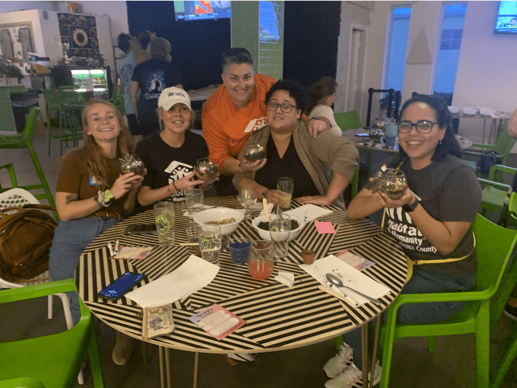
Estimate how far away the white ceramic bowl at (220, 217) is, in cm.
173.4
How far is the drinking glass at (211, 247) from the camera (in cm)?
142.6
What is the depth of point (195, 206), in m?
1.919
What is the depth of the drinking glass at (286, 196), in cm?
198.0
